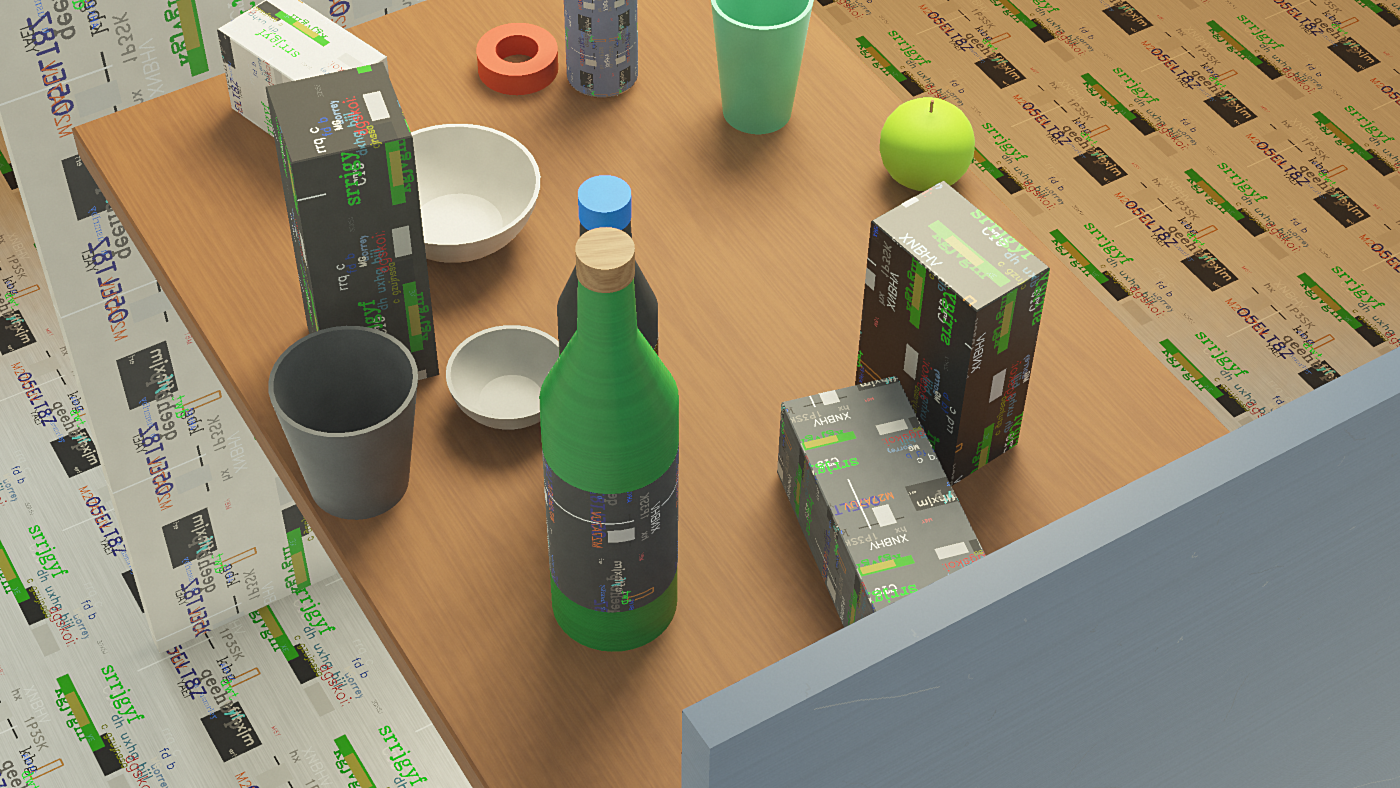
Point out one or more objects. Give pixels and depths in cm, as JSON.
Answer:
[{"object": "bowl", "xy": [472, 190], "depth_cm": 158.1}, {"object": "box", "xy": [952, 323], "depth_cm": 132.3}]

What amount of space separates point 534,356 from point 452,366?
0.058 metres

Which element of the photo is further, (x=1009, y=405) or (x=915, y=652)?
(x=1009, y=405)

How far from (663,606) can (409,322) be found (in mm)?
259

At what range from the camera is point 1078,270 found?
284.8 cm

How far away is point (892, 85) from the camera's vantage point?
121.13 inches

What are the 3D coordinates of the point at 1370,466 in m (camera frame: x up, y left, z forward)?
(-0.032, -0.297, 0.995)

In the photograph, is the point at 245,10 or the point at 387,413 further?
the point at 245,10

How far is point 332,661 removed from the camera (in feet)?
8.009

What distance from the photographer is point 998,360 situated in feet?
4.432

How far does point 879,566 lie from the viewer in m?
1.290

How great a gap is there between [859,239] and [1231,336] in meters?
1.330

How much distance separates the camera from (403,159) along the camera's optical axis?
1.326 metres

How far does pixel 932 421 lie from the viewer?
1396mm

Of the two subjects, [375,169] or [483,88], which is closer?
[375,169]

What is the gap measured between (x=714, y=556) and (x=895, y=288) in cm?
19.8

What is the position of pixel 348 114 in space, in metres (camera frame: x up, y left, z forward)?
(0.165, 0.208, 1.327)

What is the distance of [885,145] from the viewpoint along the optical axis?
5.148ft
